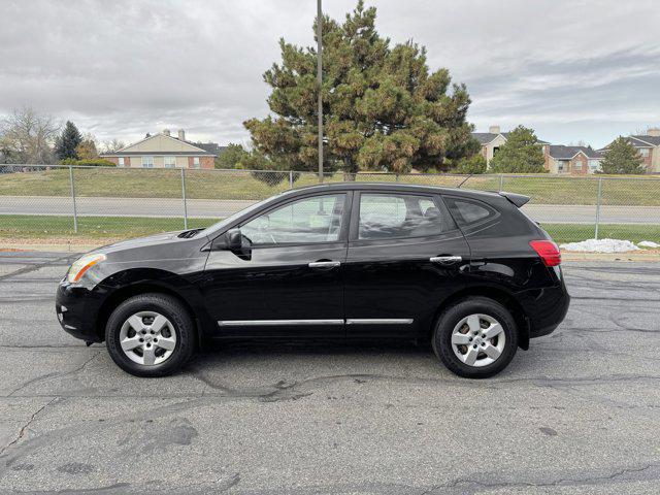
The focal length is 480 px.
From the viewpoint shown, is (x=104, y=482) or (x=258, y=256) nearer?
(x=104, y=482)

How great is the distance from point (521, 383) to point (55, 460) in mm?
3380

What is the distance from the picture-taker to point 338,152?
18656mm

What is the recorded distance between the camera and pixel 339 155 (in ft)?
62.3

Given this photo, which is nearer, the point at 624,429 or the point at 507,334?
the point at 624,429

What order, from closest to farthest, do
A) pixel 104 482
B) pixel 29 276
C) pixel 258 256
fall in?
1. pixel 104 482
2. pixel 258 256
3. pixel 29 276

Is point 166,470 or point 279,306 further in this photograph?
point 279,306

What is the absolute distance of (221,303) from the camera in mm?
3889

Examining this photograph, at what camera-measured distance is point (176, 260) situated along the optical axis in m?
3.86

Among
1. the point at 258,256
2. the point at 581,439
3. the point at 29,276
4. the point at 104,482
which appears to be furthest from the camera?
the point at 29,276

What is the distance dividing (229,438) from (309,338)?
1.18 m

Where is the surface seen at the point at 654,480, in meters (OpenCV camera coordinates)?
(1.79, 1.28, 2.65)

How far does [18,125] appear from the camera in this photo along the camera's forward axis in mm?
58781

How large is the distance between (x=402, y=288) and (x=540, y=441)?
145cm

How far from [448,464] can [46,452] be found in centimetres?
239

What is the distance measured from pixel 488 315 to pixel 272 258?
5.95ft

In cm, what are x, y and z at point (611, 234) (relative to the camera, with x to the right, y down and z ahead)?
(834, -38, 1425)

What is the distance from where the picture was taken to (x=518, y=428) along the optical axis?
3.22 metres

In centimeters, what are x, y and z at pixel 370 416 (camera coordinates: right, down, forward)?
(29, 118, 337)

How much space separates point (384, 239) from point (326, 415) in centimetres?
146

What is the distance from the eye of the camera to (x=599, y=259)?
1033 cm

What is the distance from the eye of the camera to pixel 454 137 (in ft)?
64.4

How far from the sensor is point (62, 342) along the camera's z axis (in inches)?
188
